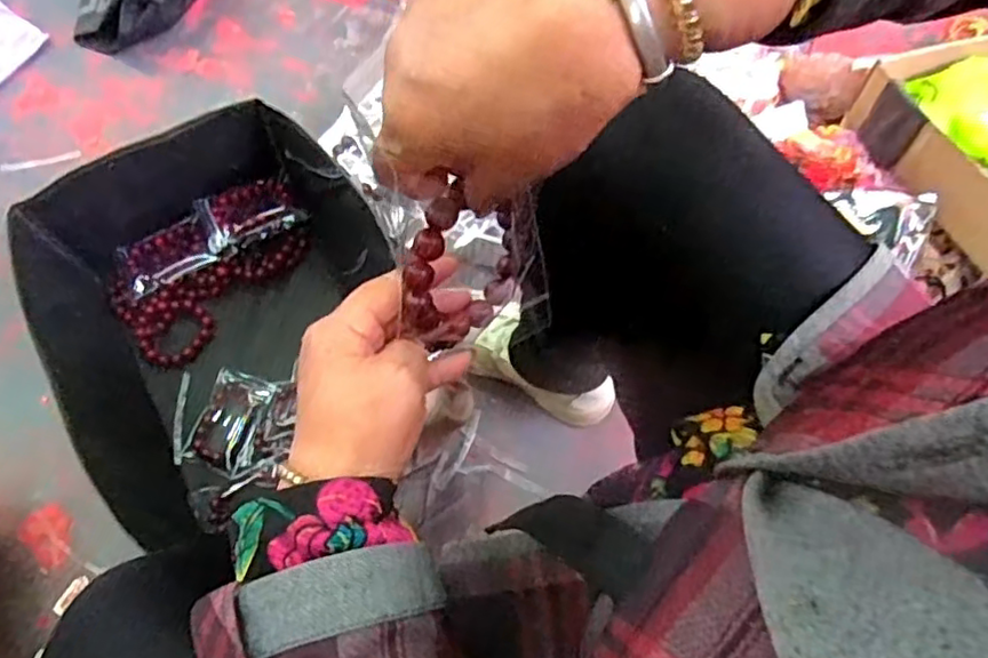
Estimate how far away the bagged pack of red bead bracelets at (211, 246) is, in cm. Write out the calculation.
Endpoints: (119, 273), (290, 193)
Physical size: about 22.9 cm
Size in the image = sqrt((290 - 119)^2 + (273 - 193)^2) = 189 px
Focal length: about 710 px
Distance from the camera = focal length * physical size / size in the image = 710 * 22.9 / 189 = 86.0 cm
